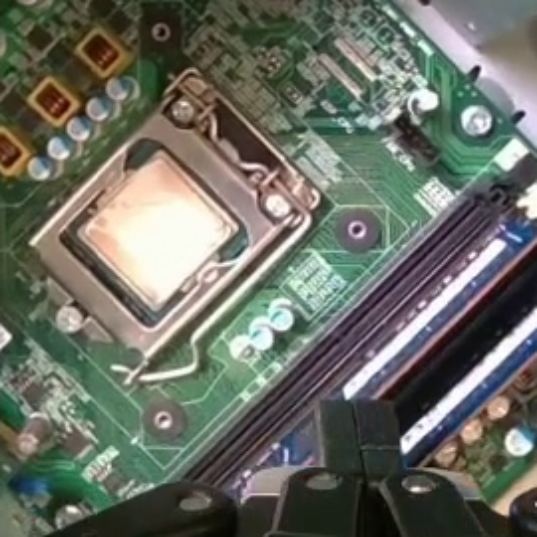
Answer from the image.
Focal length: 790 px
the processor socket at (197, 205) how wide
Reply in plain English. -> Close to 67 millimeters.
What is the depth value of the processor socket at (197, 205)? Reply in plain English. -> The camera is 208 millimeters from the processor socket at (197, 205).
